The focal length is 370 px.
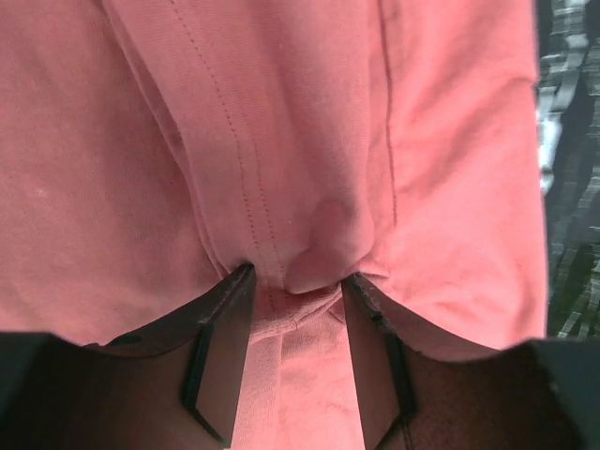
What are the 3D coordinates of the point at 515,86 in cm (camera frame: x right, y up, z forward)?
(9.8, 6.5, 16.5)

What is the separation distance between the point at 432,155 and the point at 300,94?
2.73 inches

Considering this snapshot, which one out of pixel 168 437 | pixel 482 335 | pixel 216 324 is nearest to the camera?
pixel 168 437

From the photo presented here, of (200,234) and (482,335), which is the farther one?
(482,335)

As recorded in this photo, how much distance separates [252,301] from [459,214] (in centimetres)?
10.6

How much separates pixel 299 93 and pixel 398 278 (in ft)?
0.314

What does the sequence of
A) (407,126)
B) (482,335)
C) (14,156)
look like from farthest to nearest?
(482,335) → (407,126) → (14,156)

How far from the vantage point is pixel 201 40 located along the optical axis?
11.8 cm

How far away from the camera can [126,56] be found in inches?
4.55

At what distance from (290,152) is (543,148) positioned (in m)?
0.161

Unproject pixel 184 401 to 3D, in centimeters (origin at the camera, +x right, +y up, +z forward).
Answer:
(-2.2, -3.3, 6.9)

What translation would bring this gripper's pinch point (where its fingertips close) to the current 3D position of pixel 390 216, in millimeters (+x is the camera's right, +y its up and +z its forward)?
(41, 25, 13)

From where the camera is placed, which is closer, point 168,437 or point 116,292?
point 168,437

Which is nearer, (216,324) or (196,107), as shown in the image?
(216,324)

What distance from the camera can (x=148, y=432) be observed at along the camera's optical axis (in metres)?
0.060

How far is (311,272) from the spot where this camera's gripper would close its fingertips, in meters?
0.006

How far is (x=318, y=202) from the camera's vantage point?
0.144 meters

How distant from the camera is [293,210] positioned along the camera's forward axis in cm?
14.4

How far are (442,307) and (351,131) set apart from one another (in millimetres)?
106

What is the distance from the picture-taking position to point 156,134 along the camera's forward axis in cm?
12.6

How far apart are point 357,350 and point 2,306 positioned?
120 mm

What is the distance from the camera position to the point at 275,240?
0.143m

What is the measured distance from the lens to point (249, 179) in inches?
5.31

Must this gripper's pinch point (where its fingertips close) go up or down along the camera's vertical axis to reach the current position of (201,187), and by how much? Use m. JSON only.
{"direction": "up", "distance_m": 0.034}

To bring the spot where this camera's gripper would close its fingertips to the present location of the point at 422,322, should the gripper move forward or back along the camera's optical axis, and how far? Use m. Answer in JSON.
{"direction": "back", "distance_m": 0.060}

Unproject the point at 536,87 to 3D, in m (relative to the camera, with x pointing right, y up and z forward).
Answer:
(0.125, 0.075, 0.192)

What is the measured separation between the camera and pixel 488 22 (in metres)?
0.151
